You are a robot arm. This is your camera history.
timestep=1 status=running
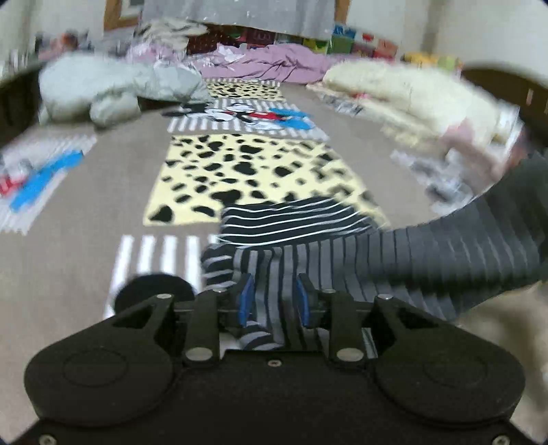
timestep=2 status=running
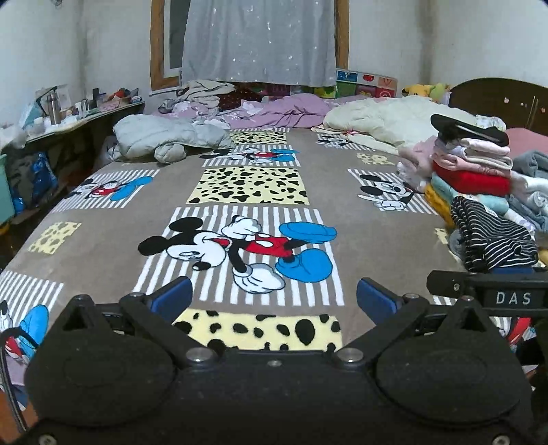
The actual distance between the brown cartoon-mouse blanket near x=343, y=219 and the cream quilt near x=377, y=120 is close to 32.0 in.
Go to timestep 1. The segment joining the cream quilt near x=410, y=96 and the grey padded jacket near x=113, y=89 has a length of 37.8 in.
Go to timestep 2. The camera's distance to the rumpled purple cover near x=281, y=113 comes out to 57.2 in.
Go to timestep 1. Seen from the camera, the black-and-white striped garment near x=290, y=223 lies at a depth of 10.2 in.
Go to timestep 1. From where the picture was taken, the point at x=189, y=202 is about 11.7 in away.
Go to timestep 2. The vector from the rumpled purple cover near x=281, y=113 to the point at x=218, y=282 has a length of 51.5 in.
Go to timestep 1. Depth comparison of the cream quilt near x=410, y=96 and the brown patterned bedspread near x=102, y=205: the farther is the cream quilt.
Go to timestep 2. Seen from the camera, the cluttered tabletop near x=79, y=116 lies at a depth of 41.3 in.
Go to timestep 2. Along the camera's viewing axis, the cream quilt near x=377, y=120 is 43.7 in out.
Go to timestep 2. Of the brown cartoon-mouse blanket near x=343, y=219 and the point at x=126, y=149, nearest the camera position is the brown cartoon-mouse blanket near x=343, y=219.
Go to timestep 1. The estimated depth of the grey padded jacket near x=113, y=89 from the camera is 17.2 in.
